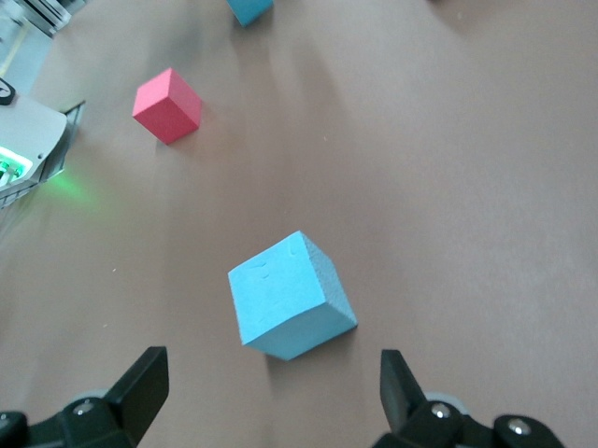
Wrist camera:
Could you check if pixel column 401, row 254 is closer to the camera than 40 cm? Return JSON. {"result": true}
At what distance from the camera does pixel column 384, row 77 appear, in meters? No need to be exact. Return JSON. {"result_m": 0.37}
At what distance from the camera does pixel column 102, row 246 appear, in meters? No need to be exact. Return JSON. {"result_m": 0.46}
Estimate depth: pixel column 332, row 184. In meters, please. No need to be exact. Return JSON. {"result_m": 0.34}
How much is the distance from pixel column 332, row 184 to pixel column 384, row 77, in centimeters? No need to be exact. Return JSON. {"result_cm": 13}
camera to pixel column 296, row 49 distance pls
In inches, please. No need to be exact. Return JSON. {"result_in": 18}
